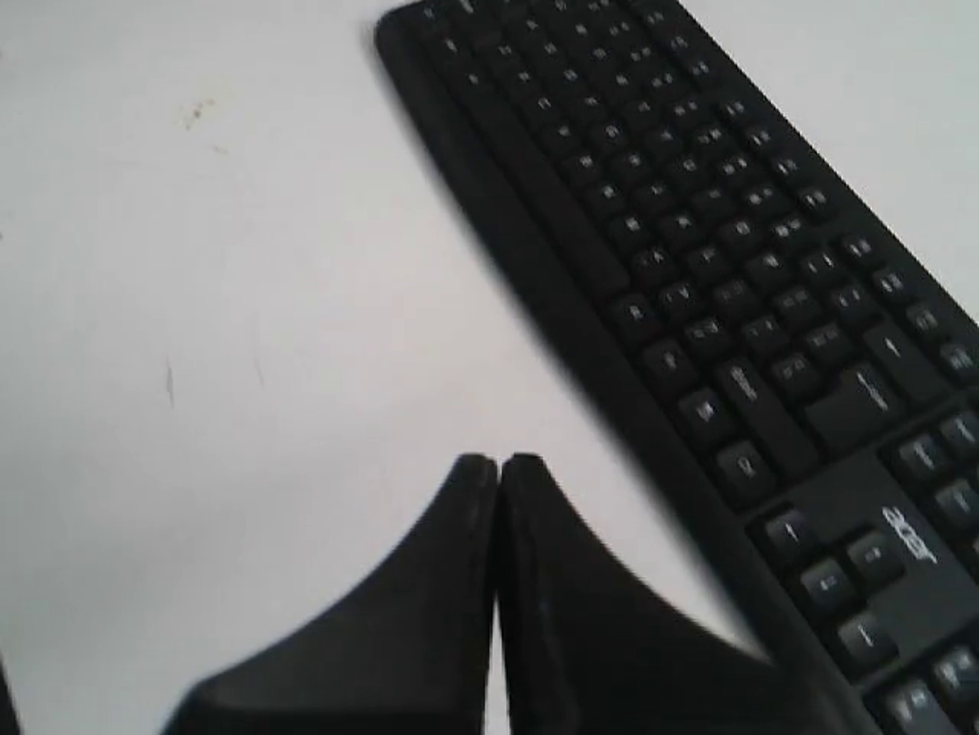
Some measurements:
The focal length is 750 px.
- How far ahead, along the approach direction, is the keyboard at [783, 366] from the gripper fingers?
a. 7.0 centimeters b. 15.3 centimeters
- b
- Which way should I jog the tool to line it up with the keyboard at [783, 366], left or right?
a. left b. right
- b
